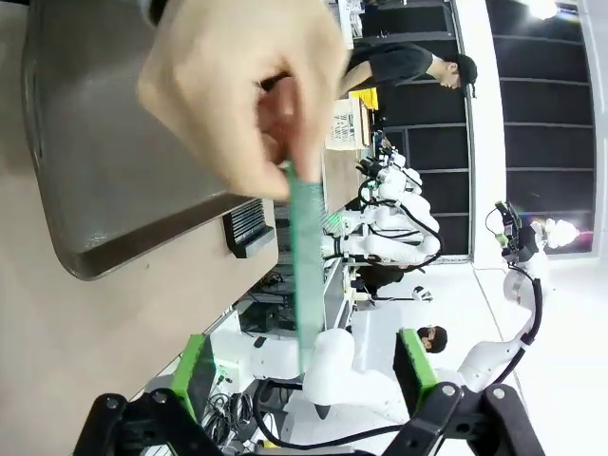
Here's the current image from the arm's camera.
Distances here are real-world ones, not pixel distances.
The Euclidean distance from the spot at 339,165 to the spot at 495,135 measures 475 centimeters.
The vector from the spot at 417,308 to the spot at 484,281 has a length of 150 centimeters.
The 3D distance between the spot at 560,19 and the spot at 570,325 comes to 548 centimeters.
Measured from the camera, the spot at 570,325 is 355 centimeters away.
